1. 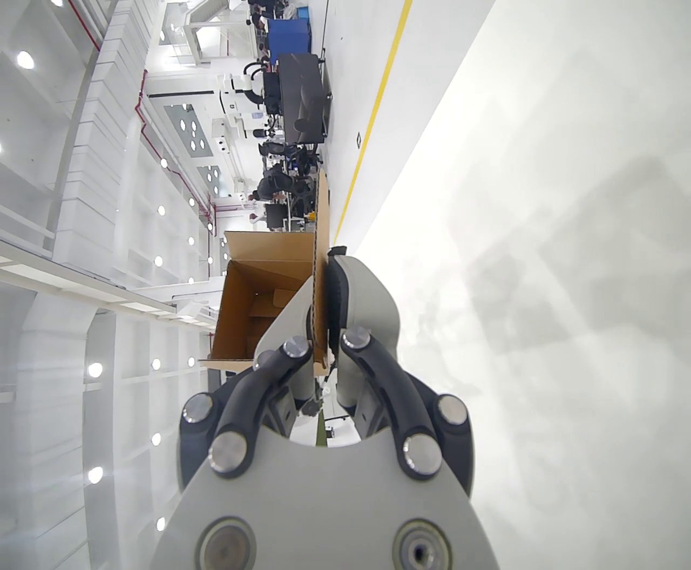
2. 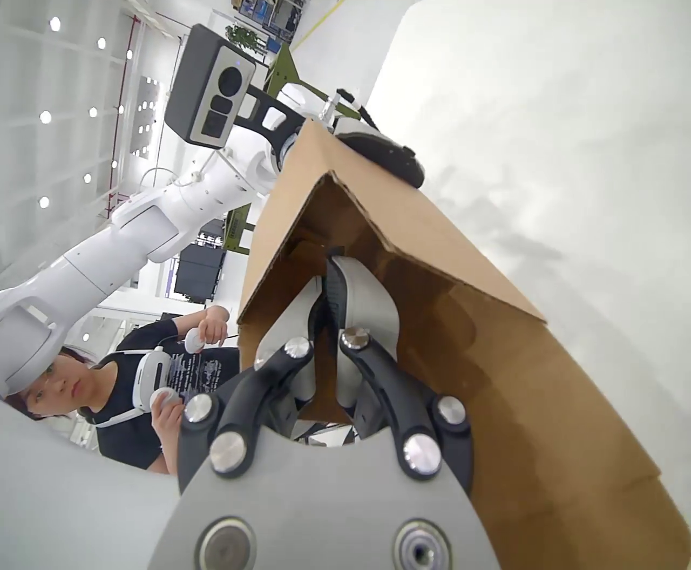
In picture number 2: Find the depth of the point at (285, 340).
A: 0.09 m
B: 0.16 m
A
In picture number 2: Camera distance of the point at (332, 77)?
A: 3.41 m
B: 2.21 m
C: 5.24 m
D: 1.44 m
B
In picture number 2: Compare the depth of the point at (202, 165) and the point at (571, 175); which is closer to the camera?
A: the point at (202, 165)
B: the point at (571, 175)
B
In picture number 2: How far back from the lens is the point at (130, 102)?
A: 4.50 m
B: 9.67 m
A
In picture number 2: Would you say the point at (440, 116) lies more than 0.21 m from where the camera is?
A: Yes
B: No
A
